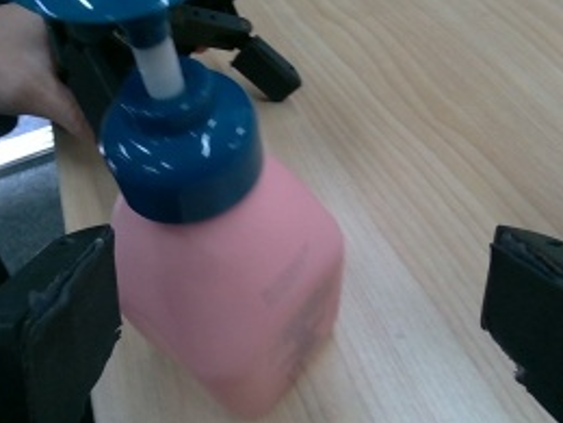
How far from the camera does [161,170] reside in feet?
0.329

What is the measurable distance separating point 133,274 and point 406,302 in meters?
0.138

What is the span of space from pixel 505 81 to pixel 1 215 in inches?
45.21

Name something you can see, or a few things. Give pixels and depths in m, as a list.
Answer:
- bottle (234, 278): 0.122 m

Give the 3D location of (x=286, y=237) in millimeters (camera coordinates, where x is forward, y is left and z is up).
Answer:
(128, -1, -7)

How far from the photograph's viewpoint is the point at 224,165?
104 millimetres

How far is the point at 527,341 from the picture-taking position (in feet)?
0.282

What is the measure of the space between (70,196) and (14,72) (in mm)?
73

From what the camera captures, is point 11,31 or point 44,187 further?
point 44,187

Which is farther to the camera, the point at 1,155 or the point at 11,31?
the point at 1,155

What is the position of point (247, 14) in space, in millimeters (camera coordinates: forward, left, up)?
(365, 26, 152)

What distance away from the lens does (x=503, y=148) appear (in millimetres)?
267

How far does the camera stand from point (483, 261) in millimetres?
226

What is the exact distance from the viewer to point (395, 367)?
199 mm

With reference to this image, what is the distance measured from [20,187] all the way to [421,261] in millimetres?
1171

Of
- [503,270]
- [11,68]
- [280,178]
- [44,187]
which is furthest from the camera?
[44,187]

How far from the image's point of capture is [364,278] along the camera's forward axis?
0.740 ft

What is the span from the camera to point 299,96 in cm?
30.5
